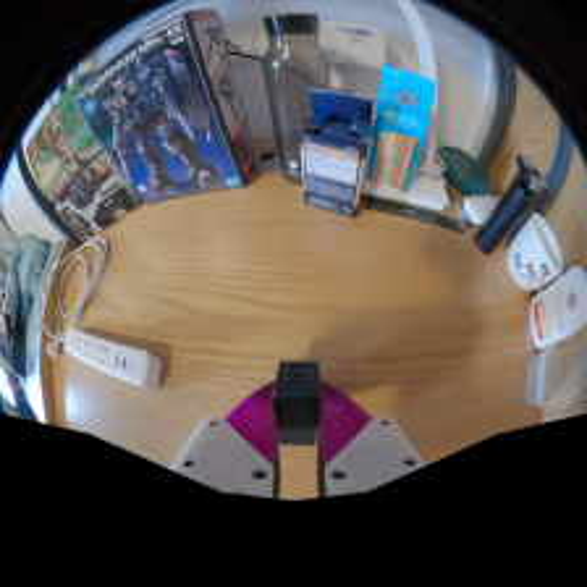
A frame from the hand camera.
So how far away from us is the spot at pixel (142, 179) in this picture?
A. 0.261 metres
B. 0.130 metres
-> A.
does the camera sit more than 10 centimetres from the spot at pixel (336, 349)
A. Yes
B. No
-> A.
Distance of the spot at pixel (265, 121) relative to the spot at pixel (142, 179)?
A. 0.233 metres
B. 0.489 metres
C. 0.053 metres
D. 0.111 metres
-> A.
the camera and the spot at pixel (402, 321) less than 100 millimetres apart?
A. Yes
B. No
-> B.
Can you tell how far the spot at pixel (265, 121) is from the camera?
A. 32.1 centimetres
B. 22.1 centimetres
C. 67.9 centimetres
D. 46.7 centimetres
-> A.
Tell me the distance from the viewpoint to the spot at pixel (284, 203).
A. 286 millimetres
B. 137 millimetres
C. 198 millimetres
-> A.
